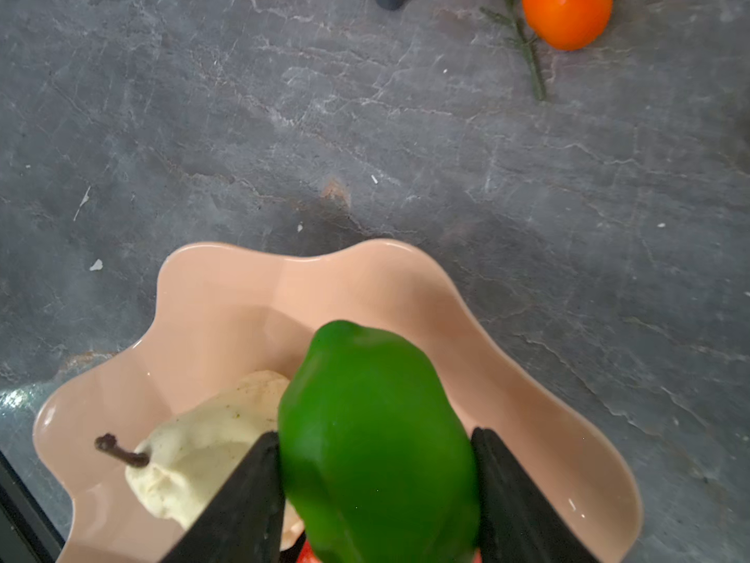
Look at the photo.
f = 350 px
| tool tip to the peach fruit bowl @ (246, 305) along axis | 0.081 m |
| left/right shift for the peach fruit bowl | Left 0.061 m |
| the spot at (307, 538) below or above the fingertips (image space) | Below |
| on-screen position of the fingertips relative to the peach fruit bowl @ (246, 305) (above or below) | Below |
